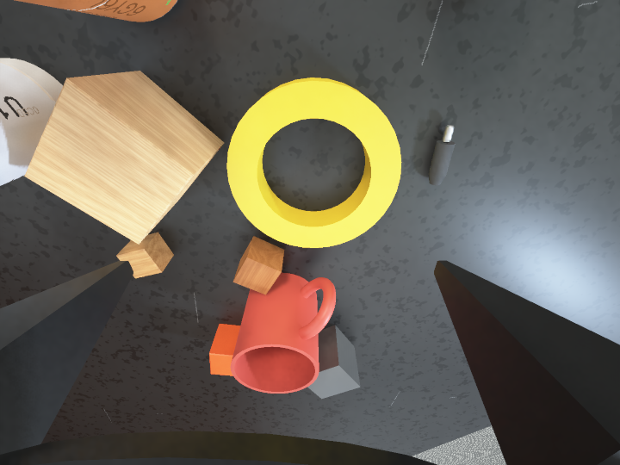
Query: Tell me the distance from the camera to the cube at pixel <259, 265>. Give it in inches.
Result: approximately 8.5 inches
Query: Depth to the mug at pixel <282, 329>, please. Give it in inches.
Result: approximately 8.2 inches
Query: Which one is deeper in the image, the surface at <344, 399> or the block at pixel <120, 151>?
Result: the surface at <344, 399>
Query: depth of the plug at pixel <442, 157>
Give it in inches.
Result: approximately 7.4 inches
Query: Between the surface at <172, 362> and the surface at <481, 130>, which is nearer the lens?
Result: the surface at <481, 130>
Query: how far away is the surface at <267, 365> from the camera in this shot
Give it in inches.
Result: approximately 9.8 inches
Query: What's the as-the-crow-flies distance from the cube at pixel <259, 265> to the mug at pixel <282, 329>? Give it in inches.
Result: approximately 2.0 inches
